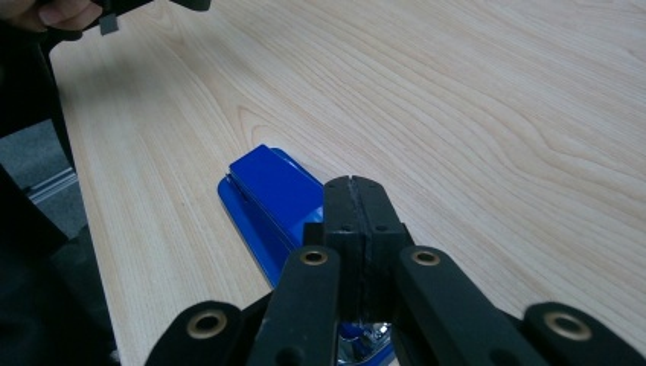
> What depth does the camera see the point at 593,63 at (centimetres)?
Approx. 22.3 centimetres
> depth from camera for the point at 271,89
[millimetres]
Approx. 267 millimetres
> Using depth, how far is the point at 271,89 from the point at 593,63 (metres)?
Approx. 0.228 metres
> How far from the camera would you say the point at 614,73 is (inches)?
Approx. 8.4 inches
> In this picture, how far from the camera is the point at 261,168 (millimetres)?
Approx. 190 millimetres
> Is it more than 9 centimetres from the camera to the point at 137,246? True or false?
True
